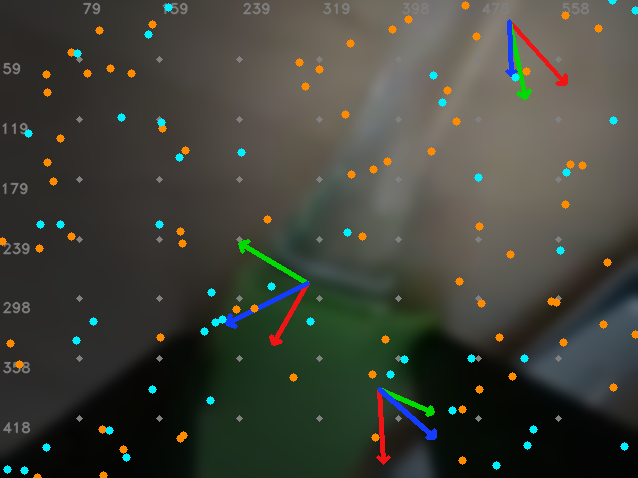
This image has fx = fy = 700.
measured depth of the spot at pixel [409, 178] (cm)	8.4
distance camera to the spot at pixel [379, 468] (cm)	11.5
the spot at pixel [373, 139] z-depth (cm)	8.1
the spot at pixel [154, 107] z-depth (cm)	7.8
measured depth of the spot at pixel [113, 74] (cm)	7.5
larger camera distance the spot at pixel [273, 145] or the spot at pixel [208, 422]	spot at pixel [208, 422]
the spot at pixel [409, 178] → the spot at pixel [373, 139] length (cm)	0.7
